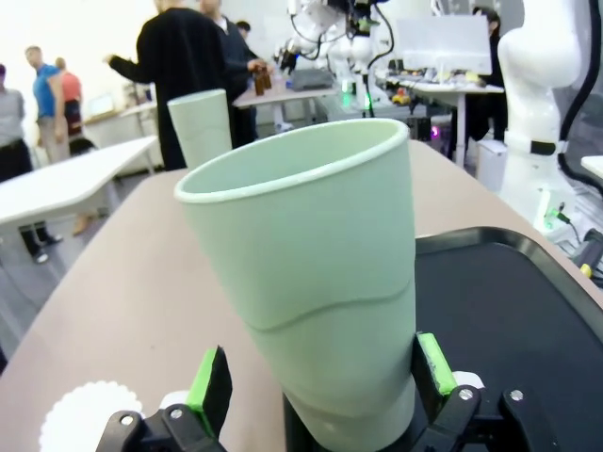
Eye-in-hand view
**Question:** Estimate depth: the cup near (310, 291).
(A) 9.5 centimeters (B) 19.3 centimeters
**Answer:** A

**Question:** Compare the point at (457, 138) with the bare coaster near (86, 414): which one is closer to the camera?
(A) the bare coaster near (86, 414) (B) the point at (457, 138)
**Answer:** A

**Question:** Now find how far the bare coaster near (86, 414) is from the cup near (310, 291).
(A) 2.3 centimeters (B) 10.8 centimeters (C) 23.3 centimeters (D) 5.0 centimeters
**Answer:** C

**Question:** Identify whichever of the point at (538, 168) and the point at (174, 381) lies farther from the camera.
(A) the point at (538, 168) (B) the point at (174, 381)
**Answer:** A

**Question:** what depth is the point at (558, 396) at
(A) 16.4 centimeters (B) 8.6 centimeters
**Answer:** A

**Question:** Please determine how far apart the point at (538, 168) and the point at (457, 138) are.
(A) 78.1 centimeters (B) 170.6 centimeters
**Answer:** B

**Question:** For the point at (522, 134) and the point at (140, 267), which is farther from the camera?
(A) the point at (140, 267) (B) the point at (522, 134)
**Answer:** B

